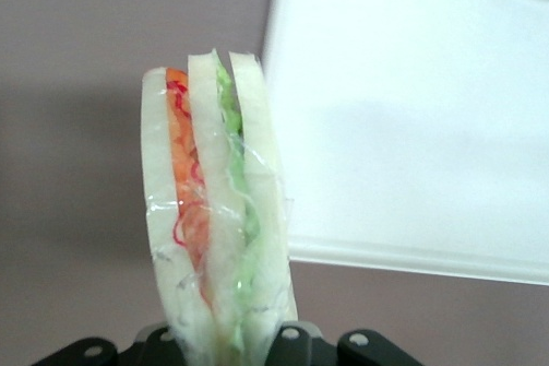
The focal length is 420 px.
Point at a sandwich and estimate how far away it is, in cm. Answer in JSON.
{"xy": [215, 216], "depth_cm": 12.1}
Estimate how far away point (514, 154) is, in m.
0.388
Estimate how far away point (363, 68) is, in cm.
35.5
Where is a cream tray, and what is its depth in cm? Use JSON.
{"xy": [450, 107], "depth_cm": 37.1}
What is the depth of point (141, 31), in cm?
32.8
